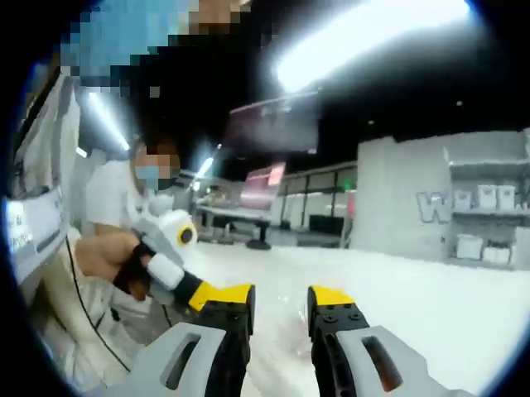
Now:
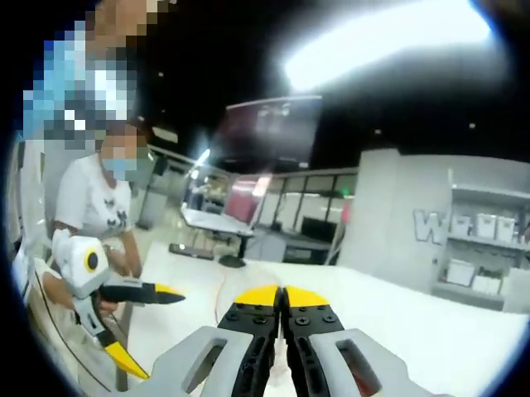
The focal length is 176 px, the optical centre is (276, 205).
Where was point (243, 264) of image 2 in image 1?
[269, 247]
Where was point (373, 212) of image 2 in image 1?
[377, 201]
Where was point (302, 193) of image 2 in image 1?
[305, 194]
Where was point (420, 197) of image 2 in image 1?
[420, 179]
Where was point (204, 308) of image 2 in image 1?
[245, 275]
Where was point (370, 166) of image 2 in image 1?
[368, 157]
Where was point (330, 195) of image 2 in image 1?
[334, 191]
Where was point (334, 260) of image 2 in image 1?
hidden
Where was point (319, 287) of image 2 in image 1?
[340, 261]
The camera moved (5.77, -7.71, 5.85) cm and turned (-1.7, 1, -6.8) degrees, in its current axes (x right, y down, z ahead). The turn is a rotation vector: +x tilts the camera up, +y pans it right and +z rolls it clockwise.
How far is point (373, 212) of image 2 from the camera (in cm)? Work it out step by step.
In image 1: (377, 201)
Lens distortion: too large to triangulate
Depth by eye ~ 265.5 cm
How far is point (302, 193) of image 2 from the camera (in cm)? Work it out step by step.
In image 1: (305, 194)
Lens distortion: small
With the camera's turn undone = (305, 194) rotated by (1.7, -1, 6.8) degrees = (303, 192)
Disparity in x = 303 - 302 = 1 px, too small to triangulate
Depth by eye ~ 474.0 cm
